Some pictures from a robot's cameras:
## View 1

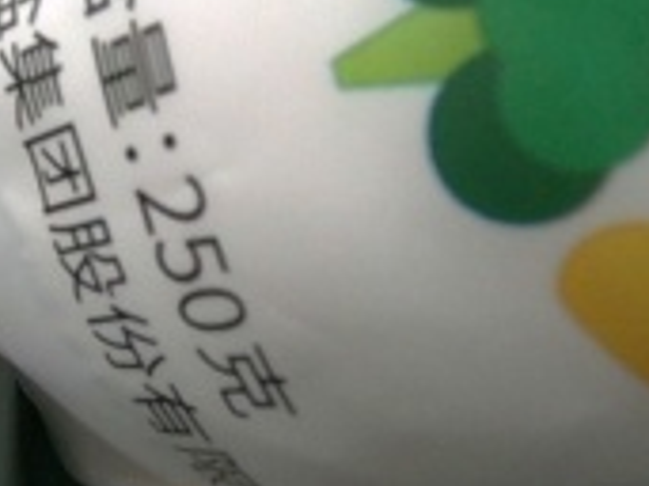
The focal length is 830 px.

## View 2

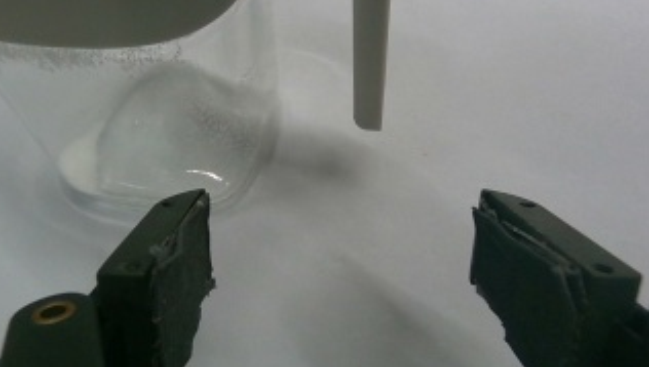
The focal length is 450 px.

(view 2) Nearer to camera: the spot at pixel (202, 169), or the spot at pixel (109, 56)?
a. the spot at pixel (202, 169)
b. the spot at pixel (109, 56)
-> b
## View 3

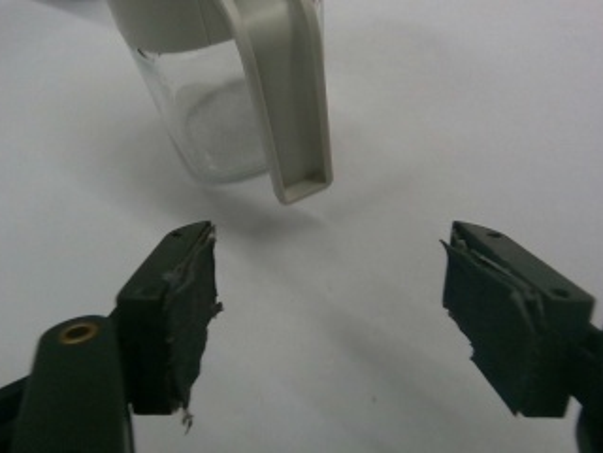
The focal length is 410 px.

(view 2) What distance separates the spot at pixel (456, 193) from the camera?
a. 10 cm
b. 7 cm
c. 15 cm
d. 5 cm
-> c
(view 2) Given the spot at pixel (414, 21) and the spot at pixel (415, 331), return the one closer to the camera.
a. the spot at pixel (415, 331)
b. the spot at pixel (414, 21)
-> a
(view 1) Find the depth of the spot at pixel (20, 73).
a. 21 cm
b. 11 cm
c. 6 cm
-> c
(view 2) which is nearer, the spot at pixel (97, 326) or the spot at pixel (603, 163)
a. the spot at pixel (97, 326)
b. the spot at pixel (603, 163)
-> a
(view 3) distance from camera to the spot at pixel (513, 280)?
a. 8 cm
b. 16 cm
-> a
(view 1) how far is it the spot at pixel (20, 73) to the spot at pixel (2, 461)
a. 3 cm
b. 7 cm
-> a
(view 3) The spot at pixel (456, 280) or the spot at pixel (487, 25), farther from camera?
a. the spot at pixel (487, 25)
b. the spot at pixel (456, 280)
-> a
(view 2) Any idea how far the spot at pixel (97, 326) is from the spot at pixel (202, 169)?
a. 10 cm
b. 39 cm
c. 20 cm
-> a
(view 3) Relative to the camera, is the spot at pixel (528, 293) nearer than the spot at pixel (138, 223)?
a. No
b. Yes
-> b
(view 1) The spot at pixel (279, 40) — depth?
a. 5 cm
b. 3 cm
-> a
